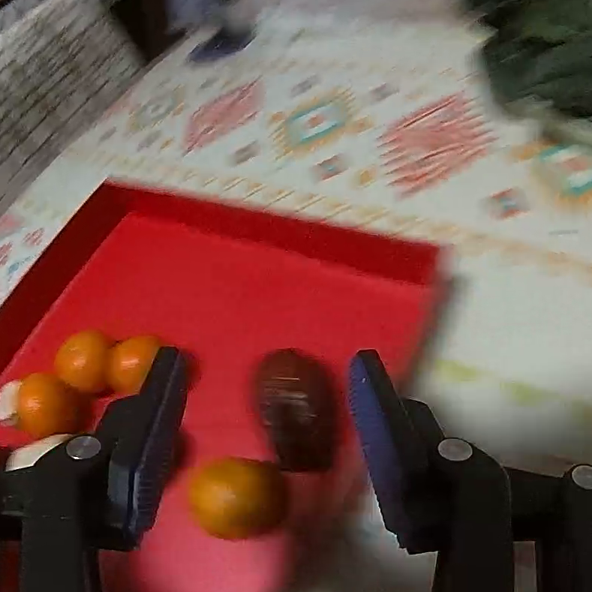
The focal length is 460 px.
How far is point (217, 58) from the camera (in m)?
0.47
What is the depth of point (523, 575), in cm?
11.3
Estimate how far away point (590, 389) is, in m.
0.15
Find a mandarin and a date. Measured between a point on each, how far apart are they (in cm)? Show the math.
Mandarin: pixel (236, 497), depth ≈ 14.3 cm
Date: pixel (296, 410), depth ≈ 16.2 cm
Gap in the image plane ≈ 3.5 cm
Depth gap = 16.2 - 14.3 = 1.9 cm
Straight-line distance = sqrt(gap in the image plane^2 + depth gap^2) = sqrt(3.5^2 + 1.9^2) = 4.0 cm
